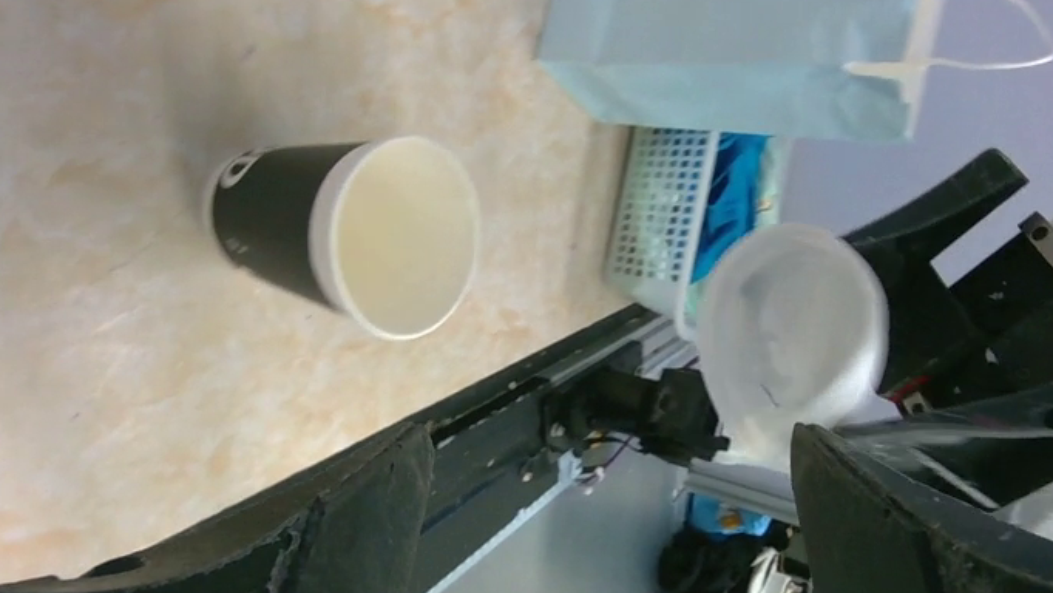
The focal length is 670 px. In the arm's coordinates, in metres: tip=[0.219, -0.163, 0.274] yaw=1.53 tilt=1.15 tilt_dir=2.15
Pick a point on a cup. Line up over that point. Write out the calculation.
Cup: pixel (331, 227)
Spot straight below the gripper: (48, 299)
Error right in the picture ≈ 0.054 m
Error up in the picture ≈ 0.030 m
Picture right, in the arm's axes = (cos(yaw), sin(yaw)) = (cos(1.53), sin(1.53)) = (0.041, 0.999)
Picture up, in the arm's axes = (-sin(yaw), cos(yaw)) = (-0.999, 0.041)
Move = error right * picture right + error up * picture up = 0.054 * (0.041, 0.999) + 0.030 * (-0.999, 0.041) = (-0.028, 0.055) m
Goal = tip + move = (0.219, -0.163) + (-0.028, 0.055) = (0.191, -0.108) m
Distance to move = sqrt((-0.028)^2 + 0.055^2) = 0.062 m
Lined up before moving (within 0.02 m)? 0.062 >= 0.02, so no
